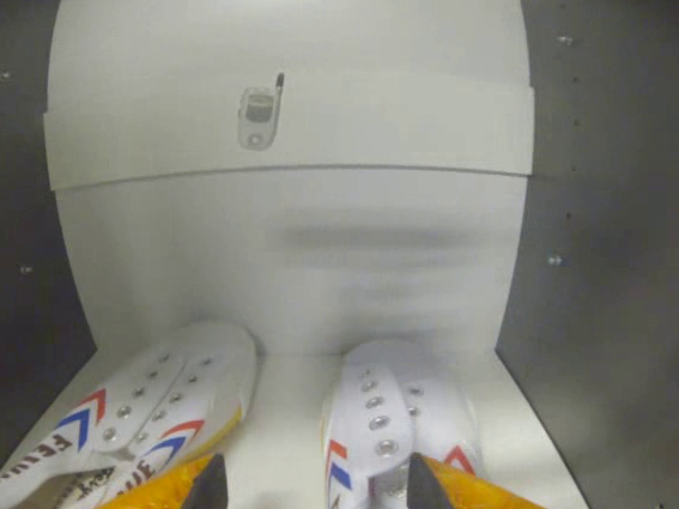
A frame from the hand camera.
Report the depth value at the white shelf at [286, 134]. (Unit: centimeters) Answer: 23.1
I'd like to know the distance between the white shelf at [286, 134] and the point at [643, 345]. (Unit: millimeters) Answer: 228
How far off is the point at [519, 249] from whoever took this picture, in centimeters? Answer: 25.5
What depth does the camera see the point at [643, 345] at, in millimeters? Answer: 125
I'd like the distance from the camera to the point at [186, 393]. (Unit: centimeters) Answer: 18.9
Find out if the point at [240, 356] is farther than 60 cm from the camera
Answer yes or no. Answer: no
